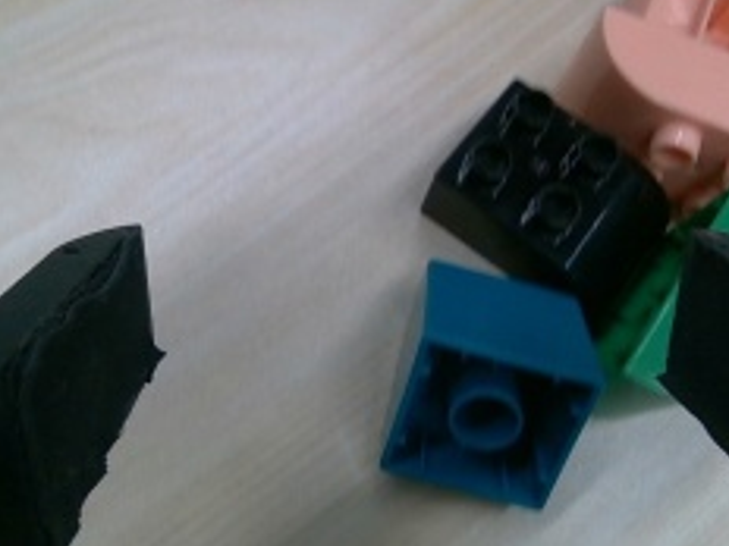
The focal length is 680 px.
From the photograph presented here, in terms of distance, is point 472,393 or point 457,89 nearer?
point 472,393

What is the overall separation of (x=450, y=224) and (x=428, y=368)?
40mm

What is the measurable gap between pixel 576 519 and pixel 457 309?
0.168 feet

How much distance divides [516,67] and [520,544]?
0.112 meters

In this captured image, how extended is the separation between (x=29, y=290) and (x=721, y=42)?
0.513 feet

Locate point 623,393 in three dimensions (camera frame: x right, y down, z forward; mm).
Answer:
(49, 23, 131)

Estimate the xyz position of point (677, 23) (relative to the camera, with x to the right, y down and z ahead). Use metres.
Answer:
(0.074, -0.059, 0.158)

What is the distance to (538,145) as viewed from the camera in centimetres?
14.5

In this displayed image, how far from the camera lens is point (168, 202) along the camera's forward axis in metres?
0.153

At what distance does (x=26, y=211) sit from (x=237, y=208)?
4.7 centimetres

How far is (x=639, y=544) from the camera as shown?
140 millimetres

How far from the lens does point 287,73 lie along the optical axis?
0.543ft

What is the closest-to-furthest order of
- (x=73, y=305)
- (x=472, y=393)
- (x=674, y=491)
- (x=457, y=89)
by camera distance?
(x=73, y=305) → (x=472, y=393) → (x=674, y=491) → (x=457, y=89)

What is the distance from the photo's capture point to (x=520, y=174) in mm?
143

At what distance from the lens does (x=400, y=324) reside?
0.149m

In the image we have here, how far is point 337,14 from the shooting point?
0.173 metres

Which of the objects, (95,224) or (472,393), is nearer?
(472,393)

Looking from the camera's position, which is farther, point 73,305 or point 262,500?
point 262,500

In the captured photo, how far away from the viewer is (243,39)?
0.550 ft

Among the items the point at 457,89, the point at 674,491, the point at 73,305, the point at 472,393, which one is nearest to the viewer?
the point at 73,305

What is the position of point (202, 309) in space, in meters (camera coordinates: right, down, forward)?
(-0.035, 0.008, 0.146)

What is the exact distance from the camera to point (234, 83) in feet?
0.536

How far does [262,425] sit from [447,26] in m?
0.110
